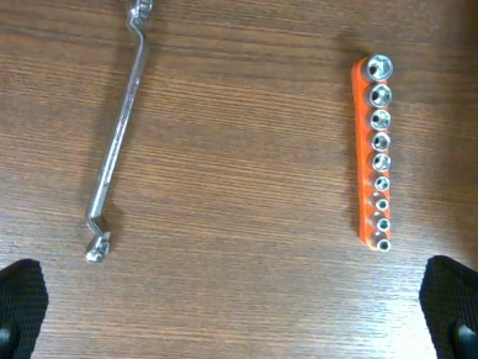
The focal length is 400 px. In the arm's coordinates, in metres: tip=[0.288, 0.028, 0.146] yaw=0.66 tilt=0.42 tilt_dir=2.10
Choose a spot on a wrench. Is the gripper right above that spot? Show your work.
Wrench: pixel (141, 9)
Spot straight below the gripper: (219, 181)
Offset right in the image ≈ -0.047 m
Offset up in the image ≈ 0.104 m
Image right, in the arm's axes = (cos(yaw), sin(yaw)) = (cos(0.66), sin(0.66)) = (0.790, 0.613)
Image up, in the arm's axes = (-sin(yaw), cos(yaw)) = (-0.613, 0.790)
Move = offset right × image right + offset up × image up = -0.047 × (0.790, 0.613) + 0.104 × (-0.613, 0.790) = (-0.101, 0.053) m
New position = tip + move = (0.288, 0.028) + (-0.101, 0.053) = (0.187, 0.081) m
Length of the move = √((-0.101)² + 0.053²) = 0.114 m
Lined up (within 0.02 m)? 0.114 ≥ 0.02, so no
